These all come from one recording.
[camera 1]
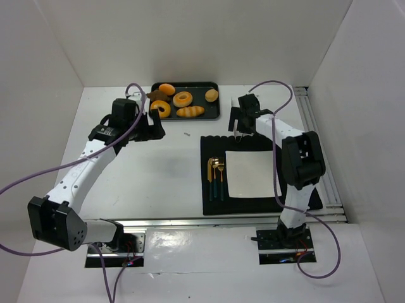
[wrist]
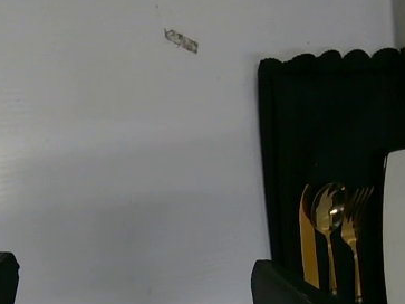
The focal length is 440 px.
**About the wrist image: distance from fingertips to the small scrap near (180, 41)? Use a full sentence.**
From the fingertips, the distance to the small scrap near (180, 41) comes to 263 millimeters.

